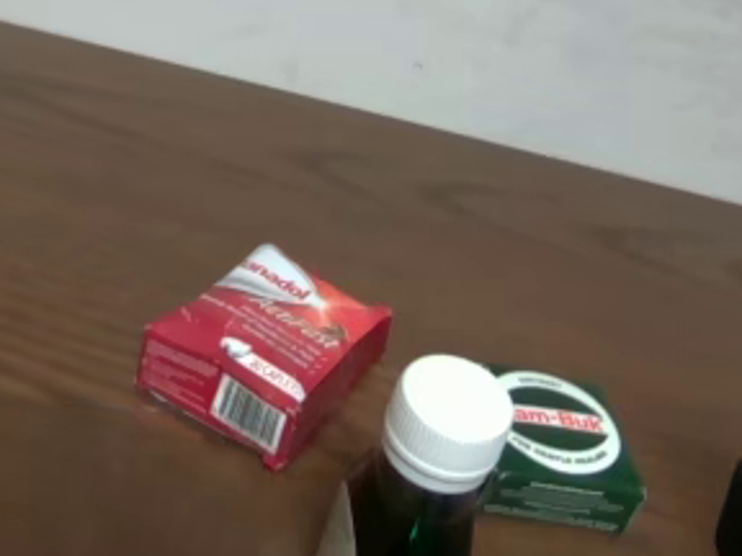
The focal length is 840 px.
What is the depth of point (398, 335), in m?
0.41
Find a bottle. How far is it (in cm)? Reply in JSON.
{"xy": [392, 554], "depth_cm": 21.5}
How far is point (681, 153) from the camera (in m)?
0.60
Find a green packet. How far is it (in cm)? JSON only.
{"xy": [565, 480], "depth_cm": 31.4}
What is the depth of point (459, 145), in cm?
60.7
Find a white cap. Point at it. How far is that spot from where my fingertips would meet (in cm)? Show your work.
Where the fingertips would meet: at (297, 506), depth ≈ 9.5 cm
White cap: at (449, 402), depth ≈ 20.5 cm
Ahead = object depth - fingertip depth = 20.5 - 9.5 = 11.0 cm
Right of the fingertips ≈ 3.6 cm
Down from the fingertips ≈ 1.3 cm
Straight-line distance = √(ahead² + right² + down²) = √(11.0² + 3.6² + 1.3²) = 11.6 cm
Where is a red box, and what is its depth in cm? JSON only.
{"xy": [256, 359], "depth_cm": 31.6}
